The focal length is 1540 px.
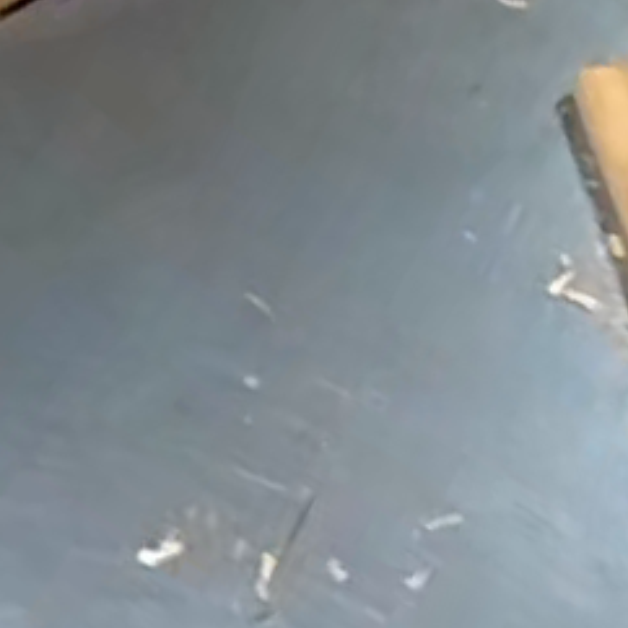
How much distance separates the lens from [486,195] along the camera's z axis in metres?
0.624

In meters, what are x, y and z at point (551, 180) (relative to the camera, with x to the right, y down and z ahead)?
(0.097, -0.055, 0.627)

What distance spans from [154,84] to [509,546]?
0.803 feet

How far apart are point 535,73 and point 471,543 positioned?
21.2 cm

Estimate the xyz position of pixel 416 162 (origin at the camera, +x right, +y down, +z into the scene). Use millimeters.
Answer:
(42, -62, 634)

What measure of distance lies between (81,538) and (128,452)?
0.035 m

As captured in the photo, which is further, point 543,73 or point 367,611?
point 543,73

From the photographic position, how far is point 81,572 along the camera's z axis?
551 mm

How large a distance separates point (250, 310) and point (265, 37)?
0.130 meters

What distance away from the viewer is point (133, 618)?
54.2cm

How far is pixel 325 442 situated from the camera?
1.885 ft

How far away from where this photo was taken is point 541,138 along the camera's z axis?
63.7cm

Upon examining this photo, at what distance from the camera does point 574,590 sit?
21.37 inches

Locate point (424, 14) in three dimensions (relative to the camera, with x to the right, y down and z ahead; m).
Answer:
(0.048, -0.131, 0.669)

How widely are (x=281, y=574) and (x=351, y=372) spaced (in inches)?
3.22

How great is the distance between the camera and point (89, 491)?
1.857 ft

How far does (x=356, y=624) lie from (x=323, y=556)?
0.088 feet

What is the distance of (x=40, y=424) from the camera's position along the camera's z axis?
0.579 metres

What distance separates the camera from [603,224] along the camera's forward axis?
611 millimetres
